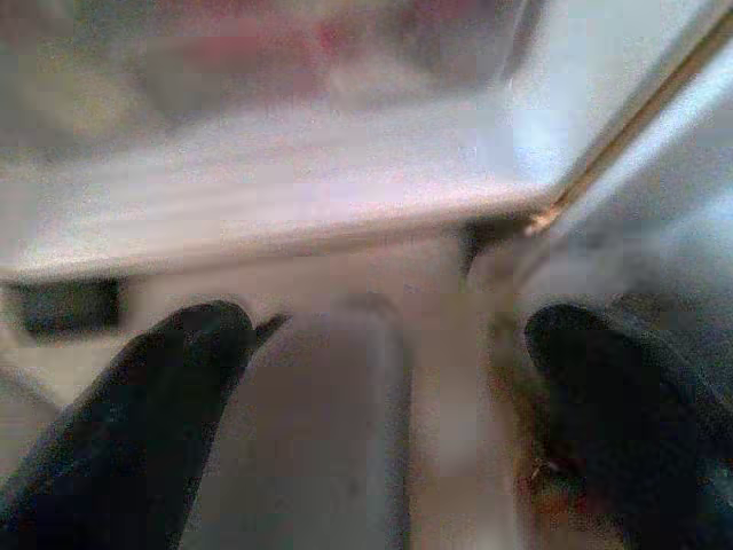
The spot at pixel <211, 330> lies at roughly 3 inches from the camera.
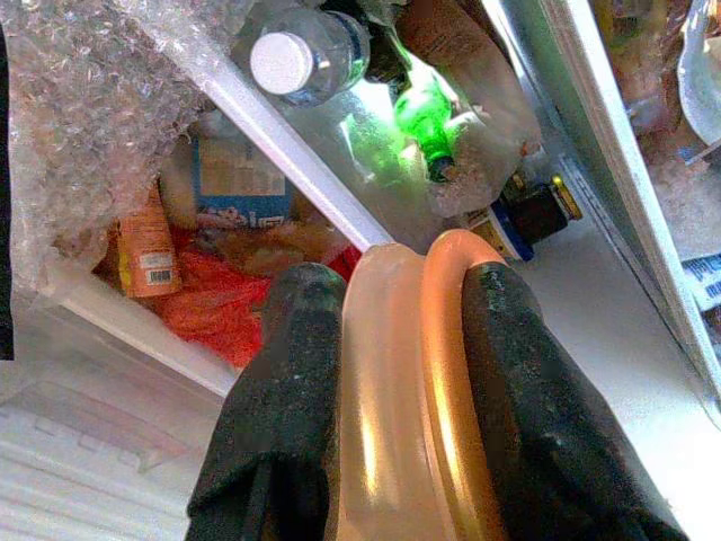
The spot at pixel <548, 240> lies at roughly 23 inches from the camera.
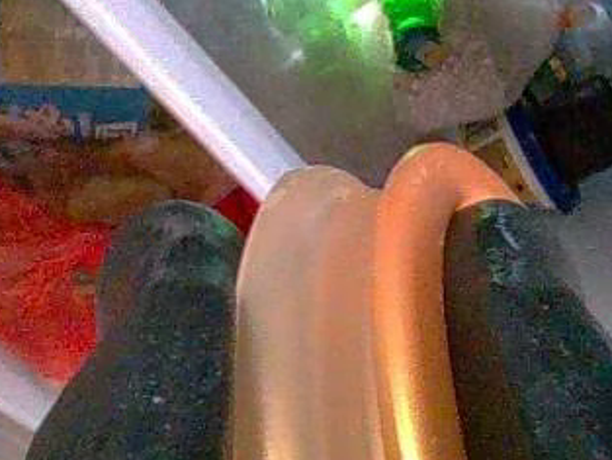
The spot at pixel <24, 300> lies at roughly 16 inches from the camera.
